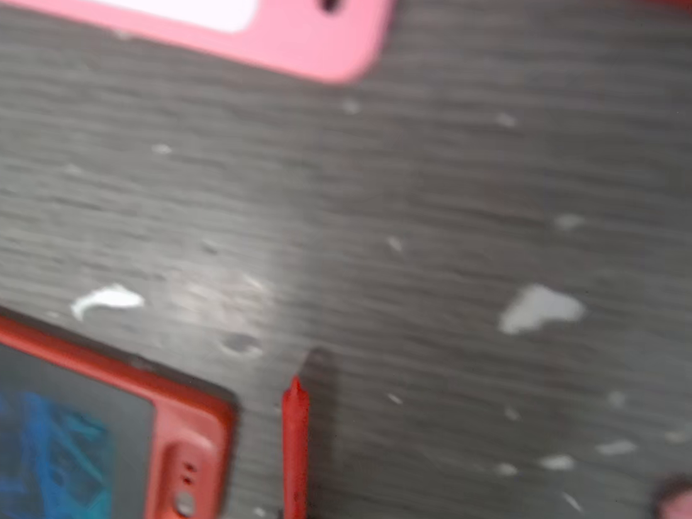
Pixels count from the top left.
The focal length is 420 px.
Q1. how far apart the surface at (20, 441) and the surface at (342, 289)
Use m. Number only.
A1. 0.079

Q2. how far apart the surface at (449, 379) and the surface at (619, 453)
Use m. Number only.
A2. 0.030

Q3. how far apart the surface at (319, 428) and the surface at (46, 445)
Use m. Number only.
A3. 0.060

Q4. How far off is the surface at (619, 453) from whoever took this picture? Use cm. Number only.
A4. 7.0

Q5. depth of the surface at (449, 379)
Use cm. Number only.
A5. 6.9

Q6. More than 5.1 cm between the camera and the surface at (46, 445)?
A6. yes

